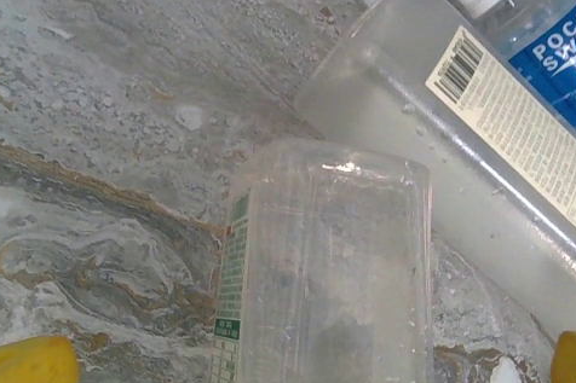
From the end effector fingertips to the white printed label at (530, 146) it is 119 mm.
Aligning the TCP with the blue Pocari Sweat label at (571, 56) requires a shift to the right.
Measured along the approach axis, the fingertips are short of the blue Pocari Sweat label at (571, 56) by 136 mm.
Seen from the hand camera, aiming at the blue Pocari Sweat label at (571, 56) calls for a shift up.
